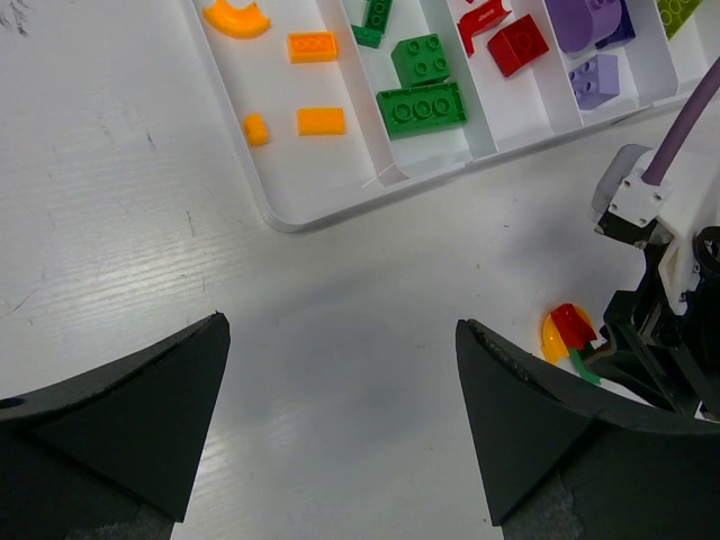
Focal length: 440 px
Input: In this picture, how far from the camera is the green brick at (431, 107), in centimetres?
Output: 32.5cm
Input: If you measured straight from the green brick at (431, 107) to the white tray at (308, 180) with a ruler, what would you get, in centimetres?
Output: 10.7cm
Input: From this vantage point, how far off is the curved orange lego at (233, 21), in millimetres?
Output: 292mm
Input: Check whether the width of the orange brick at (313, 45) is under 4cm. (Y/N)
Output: Y
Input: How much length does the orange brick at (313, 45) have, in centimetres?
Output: 3.3cm
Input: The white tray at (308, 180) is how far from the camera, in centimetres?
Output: 30.9cm
